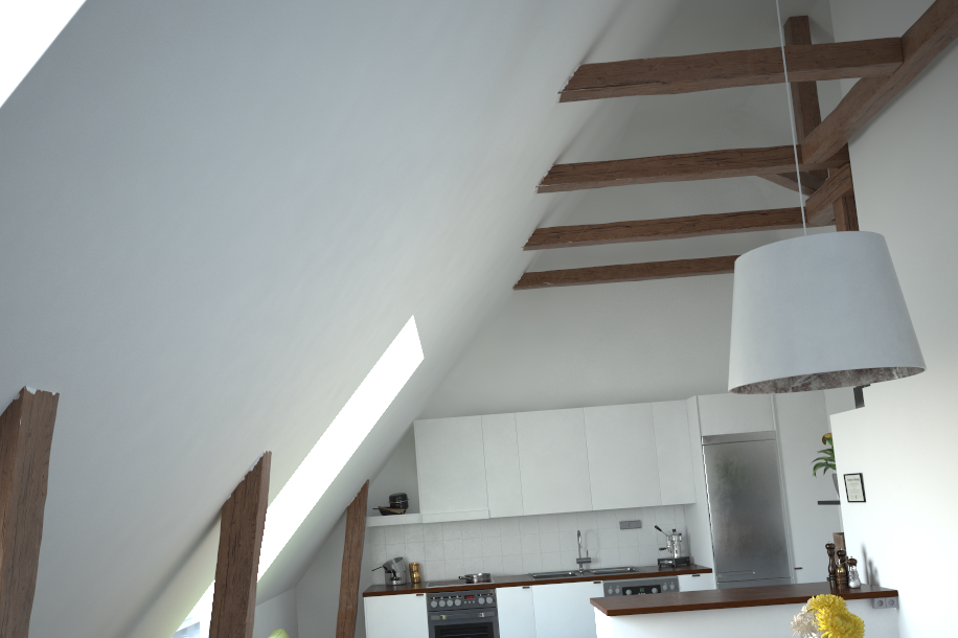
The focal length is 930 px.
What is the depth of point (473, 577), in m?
8.130
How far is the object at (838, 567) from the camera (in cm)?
575.9
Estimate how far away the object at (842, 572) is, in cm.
567.2
